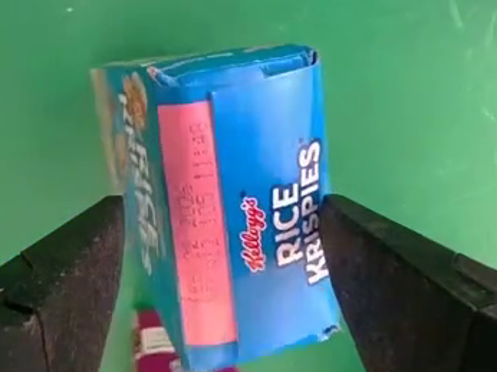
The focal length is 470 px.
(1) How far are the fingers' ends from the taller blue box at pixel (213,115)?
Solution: Around 29 mm, I'd say.
